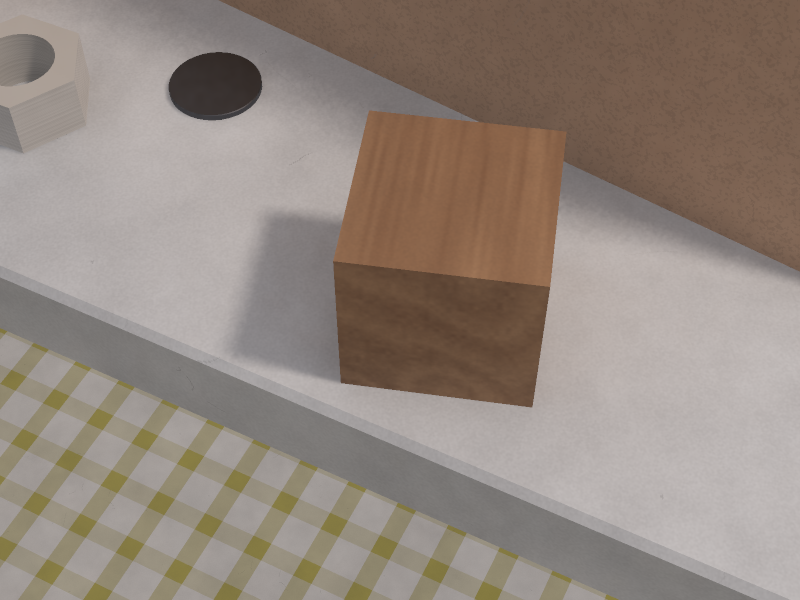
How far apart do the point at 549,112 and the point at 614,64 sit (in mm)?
29

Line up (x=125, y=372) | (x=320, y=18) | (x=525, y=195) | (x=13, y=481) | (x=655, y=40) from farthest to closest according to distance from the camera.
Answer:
(x=13, y=481)
(x=320, y=18)
(x=125, y=372)
(x=655, y=40)
(x=525, y=195)

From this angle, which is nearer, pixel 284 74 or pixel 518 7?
pixel 518 7

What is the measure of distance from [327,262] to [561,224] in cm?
6.1

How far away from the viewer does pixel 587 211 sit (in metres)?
0.34

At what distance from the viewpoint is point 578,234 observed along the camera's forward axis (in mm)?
333

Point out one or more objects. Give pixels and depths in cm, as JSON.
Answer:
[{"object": "coin", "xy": [215, 86], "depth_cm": 36.3}]

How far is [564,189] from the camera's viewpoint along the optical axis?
34.2 cm

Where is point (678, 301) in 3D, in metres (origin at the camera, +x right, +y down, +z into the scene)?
(0.068, 0.000, 0.320)

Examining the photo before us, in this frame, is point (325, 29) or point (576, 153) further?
point (325, 29)

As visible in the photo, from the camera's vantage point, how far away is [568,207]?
338mm

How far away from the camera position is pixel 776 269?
32.6 cm

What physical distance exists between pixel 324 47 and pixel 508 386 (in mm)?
130

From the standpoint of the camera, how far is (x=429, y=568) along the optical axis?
1311 mm

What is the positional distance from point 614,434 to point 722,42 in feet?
0.30

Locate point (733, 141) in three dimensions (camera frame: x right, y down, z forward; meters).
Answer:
(0.079, -0.038, 0.309)

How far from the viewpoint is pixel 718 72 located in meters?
0.30

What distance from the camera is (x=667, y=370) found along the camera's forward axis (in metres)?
0.31
